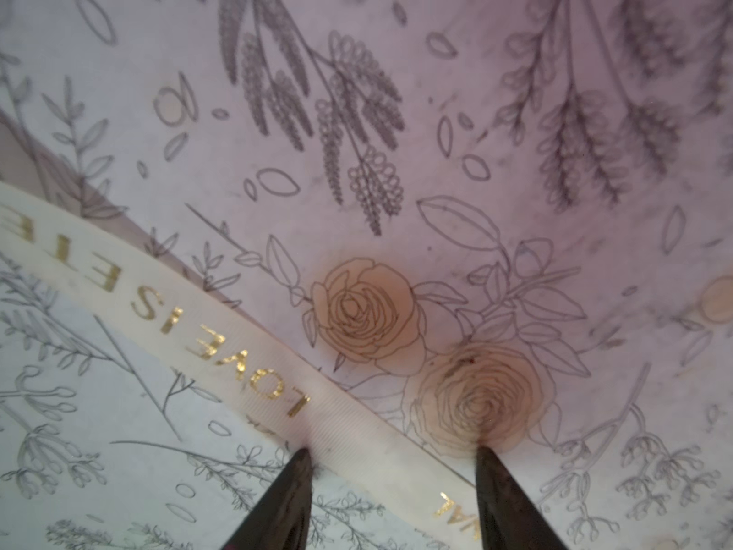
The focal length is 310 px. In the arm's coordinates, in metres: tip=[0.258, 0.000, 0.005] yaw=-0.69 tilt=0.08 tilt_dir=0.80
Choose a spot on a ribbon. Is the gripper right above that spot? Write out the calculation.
Ribbon: pixel (158, 294)
Going straight down, the gripper lands at: (392, 461)
Offset right in the picture: about -0.057 m
Offset up in the picture: about 0.053 m
Picture right, in the arm's axes = (cos(yaw), sin(yaw)) = (cos(-0.69), sin(-0.69)) = (0.771, -0.637)
Picture up, in the arm's axes = (-sin(yaw), cos(yaw)) = (0.637, 0.771)
Move = offset right * picture right + offset up * picture up = -0.057 * (0.771, -0.637) + 0.053 * (0.637, 0.771) = (-0.010, 0.077) m
Goal = tip + move = (0.258, 0.000) + (-0.010, 0.077) = (0.248, 0.077) m
Distance to move = sqrt((-0.010)^2 + 0.077^2) = 0.078 m
Lined up (within 0.02 m)? 0.078 >= 0.02, so no
